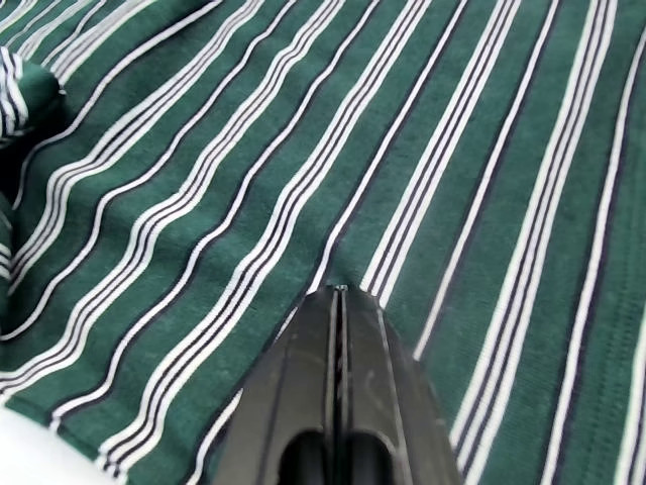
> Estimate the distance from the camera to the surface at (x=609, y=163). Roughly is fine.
11 cm
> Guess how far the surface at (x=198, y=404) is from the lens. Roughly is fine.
9 cm
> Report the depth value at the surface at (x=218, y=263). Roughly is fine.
11 cm
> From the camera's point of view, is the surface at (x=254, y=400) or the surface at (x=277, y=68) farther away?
The surface at (x=277, y=68)
